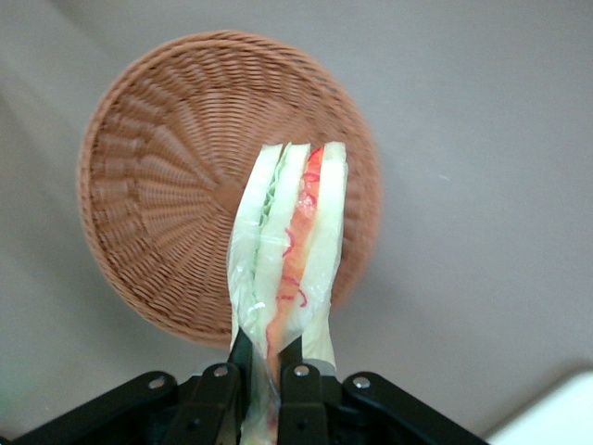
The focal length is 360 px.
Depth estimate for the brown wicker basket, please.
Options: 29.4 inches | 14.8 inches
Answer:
14.8 inches
